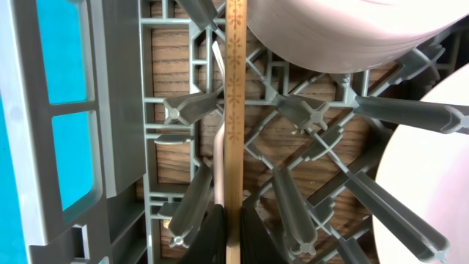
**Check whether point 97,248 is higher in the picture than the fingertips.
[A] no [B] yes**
[A]

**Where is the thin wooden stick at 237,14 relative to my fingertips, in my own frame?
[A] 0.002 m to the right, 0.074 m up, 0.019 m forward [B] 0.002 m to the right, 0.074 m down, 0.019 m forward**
[A]

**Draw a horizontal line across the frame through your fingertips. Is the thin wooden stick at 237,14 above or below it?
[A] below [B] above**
[B]

